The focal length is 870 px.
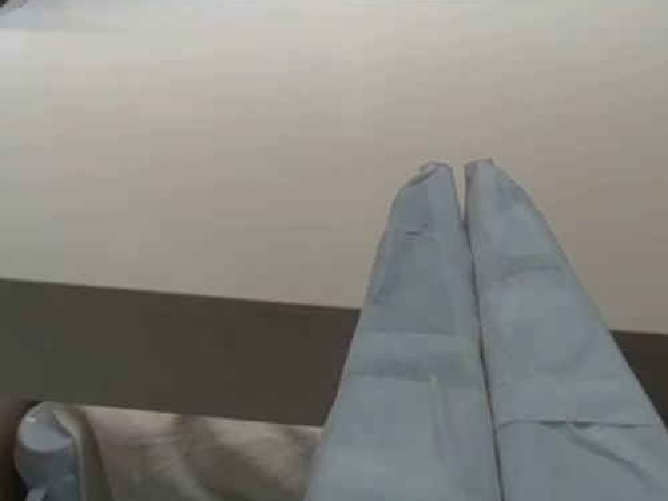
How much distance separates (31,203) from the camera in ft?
1.446

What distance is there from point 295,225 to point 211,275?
5.0 cm

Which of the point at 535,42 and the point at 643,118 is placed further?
the point at 535,42

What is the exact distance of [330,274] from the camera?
39.6cm

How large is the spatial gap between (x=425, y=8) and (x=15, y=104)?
26.3 centimetres

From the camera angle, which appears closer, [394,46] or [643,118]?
[643,118]

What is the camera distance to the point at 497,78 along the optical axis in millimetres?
513

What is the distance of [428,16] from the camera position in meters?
0.570

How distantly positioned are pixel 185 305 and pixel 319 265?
63mm

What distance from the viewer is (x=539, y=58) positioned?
530mm

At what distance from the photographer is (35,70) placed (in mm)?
532

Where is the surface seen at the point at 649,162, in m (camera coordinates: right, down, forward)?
(0.166, -0.047, 0.451)

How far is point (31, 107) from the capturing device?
50.3 centimetres

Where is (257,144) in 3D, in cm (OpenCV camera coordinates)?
(-4.1, -5.7, 46.9)

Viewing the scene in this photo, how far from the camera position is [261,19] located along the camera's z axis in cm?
57.0

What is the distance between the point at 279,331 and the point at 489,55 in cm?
23.9

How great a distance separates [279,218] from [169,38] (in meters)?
0.192

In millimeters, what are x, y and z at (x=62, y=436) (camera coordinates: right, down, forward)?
(-222, 152, 727)

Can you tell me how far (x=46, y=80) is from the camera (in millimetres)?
522

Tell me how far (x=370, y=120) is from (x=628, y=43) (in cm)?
18.4
